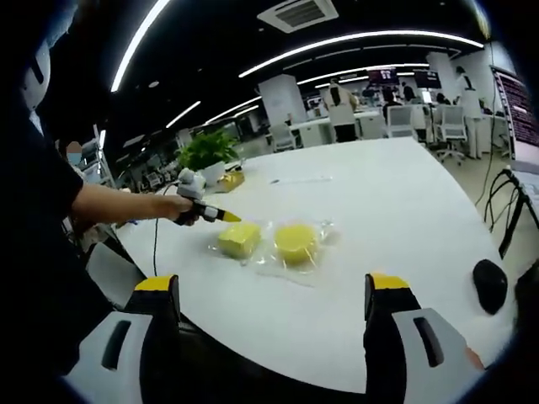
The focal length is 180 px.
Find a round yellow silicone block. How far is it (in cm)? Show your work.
Location: (296, 244)
Endpoints: (277, 247), (316, 241)
Span in pixels = √((316 − 277)² + (247 − 241)²) = 39 px
True span ≈ 7.2 cm
Distance from the camera = focal length × true span ÷ span in pixels = 180 × 7.2 ÷ 39 = 33.2 cm
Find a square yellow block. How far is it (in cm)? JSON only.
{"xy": [238, 240], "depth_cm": 37.6}
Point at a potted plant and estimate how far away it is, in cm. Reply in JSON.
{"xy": [206, 155], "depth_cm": 91.3}
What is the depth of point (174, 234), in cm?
60.3
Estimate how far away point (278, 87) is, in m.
4.875
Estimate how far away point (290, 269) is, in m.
0.308
